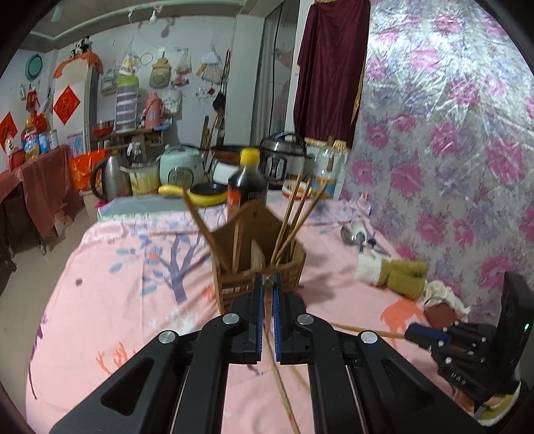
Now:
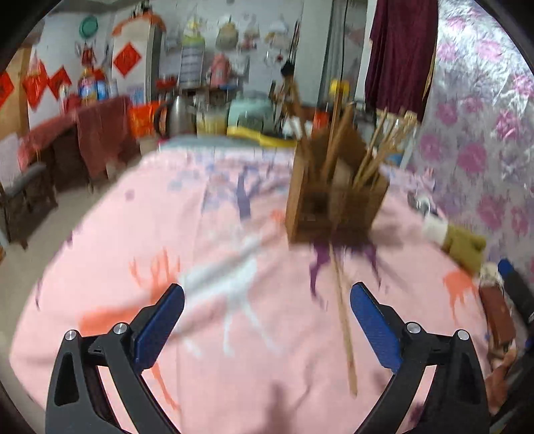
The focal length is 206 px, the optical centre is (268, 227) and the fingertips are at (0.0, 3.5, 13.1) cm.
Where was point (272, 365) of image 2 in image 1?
[226, 426]
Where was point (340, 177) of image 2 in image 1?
[255, 259]
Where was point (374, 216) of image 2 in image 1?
[300, 275]
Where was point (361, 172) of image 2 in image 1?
[278, 245]
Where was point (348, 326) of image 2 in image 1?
[283, 384]
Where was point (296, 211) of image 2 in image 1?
[219, 297]
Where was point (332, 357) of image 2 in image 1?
[274, 411]
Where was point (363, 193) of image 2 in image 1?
[281, 268]
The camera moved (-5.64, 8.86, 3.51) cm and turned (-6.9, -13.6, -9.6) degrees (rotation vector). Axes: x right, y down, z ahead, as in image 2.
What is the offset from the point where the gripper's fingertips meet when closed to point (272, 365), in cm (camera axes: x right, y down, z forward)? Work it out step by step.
Same point in image 1: (226, 426)
Lens distortion: too large to triangulate
Depth ≈ 18.3 cm
Right of the camera ≈ 0.5 cm
Down from the camera ≈ 14.7 cm
From the fingertips = (right, down, depth) − fingertips = (0.5, 14.7, 18.3) − (0.0, 3.5, 13.1) = (0.5, 11.2, 5.2) cm
Would closing now pinch that exact spot? no
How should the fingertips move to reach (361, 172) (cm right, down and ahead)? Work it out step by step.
Same point in image 1: (278, 245)
Lens distortion: too large to triangulate
Depth ≈ 30.9 cm
Right of the camera ≈ 15.6 cm
Down from the camera ≈ -9.1 cm
From the fingertips = (right, down, depth) − fingertips = (15.6, -9.1, 30.9) − (0.0, 3.5, 13.1) = (15.6, -12.6, 17.8) cm
Would closing now pinch that exact spot? no
